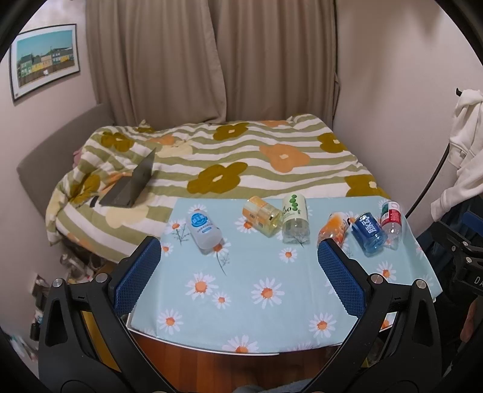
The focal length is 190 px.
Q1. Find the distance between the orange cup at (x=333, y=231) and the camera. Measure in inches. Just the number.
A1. 13.9

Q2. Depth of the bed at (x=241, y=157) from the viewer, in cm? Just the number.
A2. 100.0

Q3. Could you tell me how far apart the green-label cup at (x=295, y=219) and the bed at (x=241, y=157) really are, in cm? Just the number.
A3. 66.1

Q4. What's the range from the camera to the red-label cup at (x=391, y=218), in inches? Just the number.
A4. 14.1

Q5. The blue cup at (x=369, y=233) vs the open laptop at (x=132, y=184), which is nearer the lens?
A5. blue cup

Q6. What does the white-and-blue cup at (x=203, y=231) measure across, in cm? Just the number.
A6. 5.7

